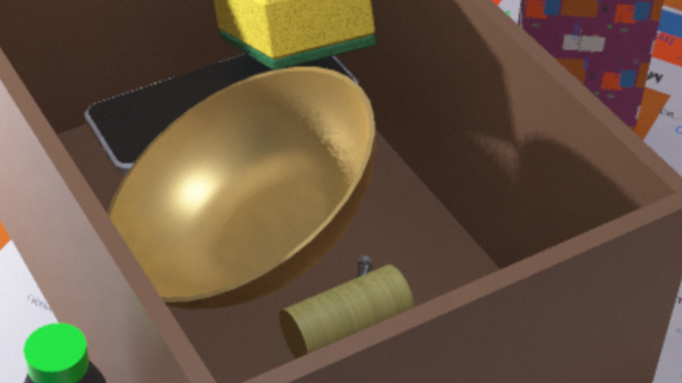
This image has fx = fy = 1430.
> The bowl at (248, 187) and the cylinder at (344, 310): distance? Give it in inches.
3.5
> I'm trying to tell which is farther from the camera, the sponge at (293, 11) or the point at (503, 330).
sponge at (293, 11)
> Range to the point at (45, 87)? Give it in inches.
36.3
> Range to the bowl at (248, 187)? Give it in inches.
31.8
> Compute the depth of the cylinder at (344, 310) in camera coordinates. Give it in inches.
31.8
